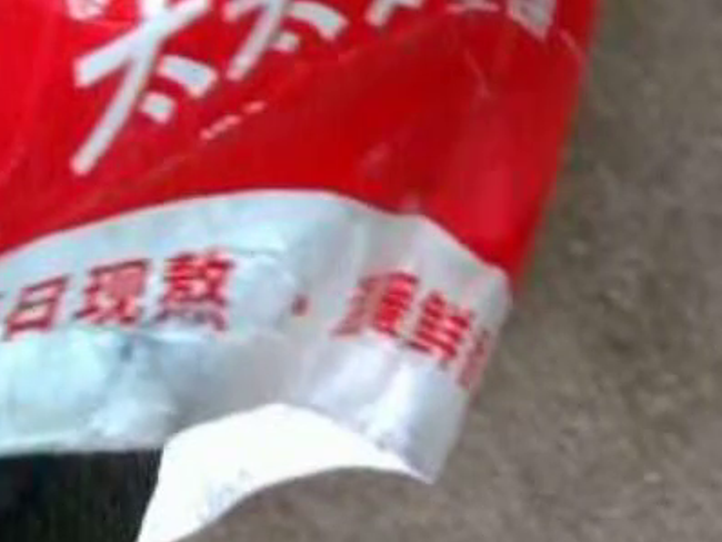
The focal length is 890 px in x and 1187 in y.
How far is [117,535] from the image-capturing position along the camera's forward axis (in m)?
0.107

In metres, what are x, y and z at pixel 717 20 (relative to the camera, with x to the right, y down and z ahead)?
(0.061, -0.032, 0.147)

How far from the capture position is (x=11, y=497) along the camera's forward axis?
89 mm

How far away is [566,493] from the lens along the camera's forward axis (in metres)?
0.163

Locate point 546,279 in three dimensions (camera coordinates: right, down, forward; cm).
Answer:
(3.4, 0.1, 15.9)

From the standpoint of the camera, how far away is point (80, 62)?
0.454ft

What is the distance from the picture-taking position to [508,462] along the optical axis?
0.165 metres

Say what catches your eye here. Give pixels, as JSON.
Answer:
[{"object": "crumpled red-and-white wrapper", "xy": [88, 160]}]

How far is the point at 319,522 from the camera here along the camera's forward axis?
0.576 ft

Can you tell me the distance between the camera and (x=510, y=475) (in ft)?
0.542

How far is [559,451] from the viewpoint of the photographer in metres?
0.163
